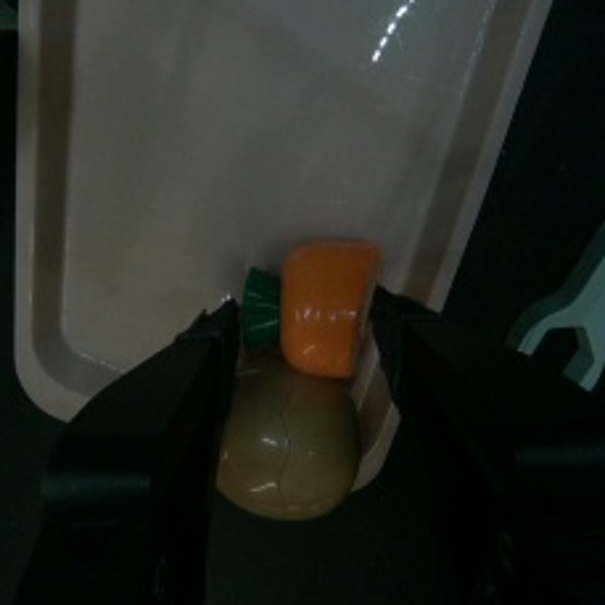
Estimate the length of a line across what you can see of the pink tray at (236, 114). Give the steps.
Actual size: about 16.1 cm
Edge pixels: (17, 174), (492, 174)
Size in the image = 492 - 17 = 475 px
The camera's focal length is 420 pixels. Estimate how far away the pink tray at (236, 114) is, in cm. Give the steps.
Depth = focal length * actual size / size in the image = 420 * 16.1 / 475 = 14.2 cm
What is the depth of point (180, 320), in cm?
16.7
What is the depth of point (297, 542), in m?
0.207
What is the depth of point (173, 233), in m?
0.156
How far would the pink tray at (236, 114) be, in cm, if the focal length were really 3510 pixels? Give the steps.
Depth = focal length * actual size / size in the image = 3510 * 16.1 / 475 = 119.0 cm
